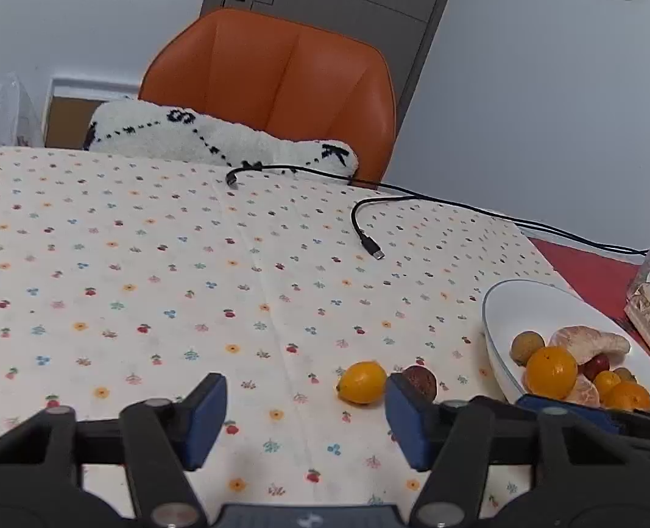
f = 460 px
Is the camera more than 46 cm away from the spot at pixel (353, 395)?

No

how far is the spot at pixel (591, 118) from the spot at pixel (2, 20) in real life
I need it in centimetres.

188.5 cm

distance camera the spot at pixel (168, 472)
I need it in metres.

0.070 m

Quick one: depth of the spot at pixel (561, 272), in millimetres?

536 mm

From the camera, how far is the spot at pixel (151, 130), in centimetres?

69.6 cm

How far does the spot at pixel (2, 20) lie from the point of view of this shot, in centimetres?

112.1 cm

